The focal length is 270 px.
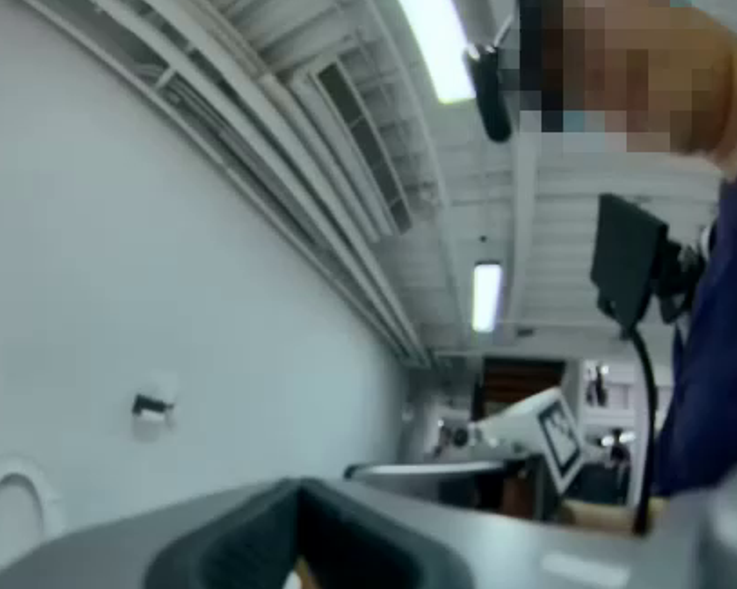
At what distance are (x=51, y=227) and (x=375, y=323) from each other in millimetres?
2977

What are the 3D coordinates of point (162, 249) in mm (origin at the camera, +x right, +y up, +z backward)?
(-994, 266, -1111)

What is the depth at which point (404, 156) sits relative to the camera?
1.815 meters

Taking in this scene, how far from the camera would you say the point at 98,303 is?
0.794 m

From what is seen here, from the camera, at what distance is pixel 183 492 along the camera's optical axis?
0.989m

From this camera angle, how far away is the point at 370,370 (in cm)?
336.1

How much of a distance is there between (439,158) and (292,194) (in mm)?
1001

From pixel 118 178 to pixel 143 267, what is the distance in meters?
0.454

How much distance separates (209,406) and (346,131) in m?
1.695

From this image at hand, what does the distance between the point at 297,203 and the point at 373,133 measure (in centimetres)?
71.5

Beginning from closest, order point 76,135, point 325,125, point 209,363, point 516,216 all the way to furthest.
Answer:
point 76,135 → point 209,363 → point 325,125 → point 516,216

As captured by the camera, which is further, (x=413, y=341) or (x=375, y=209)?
(x=413, y=341)

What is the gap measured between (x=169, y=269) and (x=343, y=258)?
133.5cm

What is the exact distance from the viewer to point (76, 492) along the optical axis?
0.518m

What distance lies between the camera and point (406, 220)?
2051mm

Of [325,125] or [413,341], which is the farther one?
[413,341]

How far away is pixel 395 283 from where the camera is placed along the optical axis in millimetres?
3152

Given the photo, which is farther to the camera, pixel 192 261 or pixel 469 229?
pixel 469 229

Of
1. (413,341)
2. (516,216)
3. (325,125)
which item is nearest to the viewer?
(325,125)

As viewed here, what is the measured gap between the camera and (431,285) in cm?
307.4

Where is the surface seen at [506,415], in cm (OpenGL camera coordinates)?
(11.0, -8.8, -19.8)

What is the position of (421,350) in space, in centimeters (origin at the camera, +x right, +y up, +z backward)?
(75.3, -77.1, -387.4)

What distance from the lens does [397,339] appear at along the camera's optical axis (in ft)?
12.280
